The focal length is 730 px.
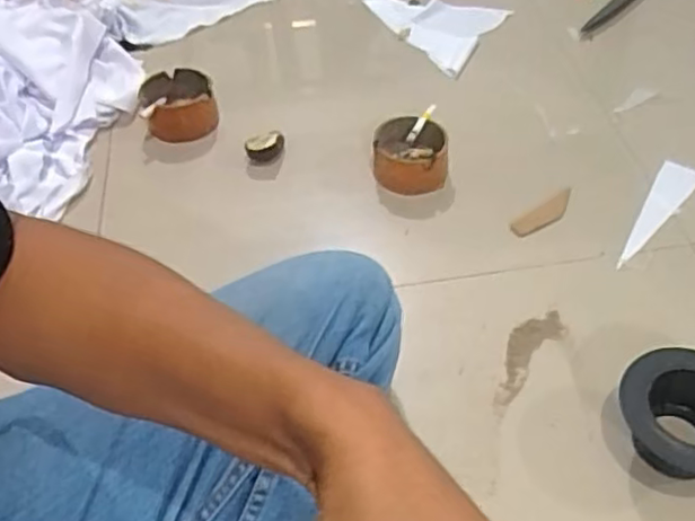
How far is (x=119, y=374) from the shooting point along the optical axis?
338 millimetres

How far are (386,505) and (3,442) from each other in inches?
11.41

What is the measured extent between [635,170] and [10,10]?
777 millimetres

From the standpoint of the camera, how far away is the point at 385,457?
0.263 meters

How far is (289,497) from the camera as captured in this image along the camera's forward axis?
47.0cm

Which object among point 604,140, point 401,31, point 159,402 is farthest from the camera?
point 401,31

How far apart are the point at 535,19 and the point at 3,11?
707mm

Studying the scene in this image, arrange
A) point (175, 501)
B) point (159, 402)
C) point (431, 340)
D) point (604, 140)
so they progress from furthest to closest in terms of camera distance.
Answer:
point (604, 140)
point (431, 340)
point (175, 501)
point (159, 402)

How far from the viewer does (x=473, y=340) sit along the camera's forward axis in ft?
2.159

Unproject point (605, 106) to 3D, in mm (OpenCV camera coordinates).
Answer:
(327, -195, 896)

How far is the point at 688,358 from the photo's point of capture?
0.569 metres

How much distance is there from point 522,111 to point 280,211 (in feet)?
1.035

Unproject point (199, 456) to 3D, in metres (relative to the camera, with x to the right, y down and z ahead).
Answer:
(-0.090, 0.120, 0.455)

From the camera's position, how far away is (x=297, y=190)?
0.828 metres

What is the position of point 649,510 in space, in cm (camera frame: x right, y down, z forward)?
(23.2, 19.2, 54.2)

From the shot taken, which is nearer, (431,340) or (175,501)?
(175,501)

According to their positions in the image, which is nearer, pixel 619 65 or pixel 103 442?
pixel 103 442

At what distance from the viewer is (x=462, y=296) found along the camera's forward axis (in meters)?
0.695

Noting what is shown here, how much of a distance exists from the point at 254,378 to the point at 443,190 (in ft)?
1.843

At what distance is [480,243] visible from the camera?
73.7 cm

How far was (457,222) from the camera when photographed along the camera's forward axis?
0.764m

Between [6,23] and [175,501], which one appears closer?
[175,501]

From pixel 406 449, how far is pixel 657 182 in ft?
2.101
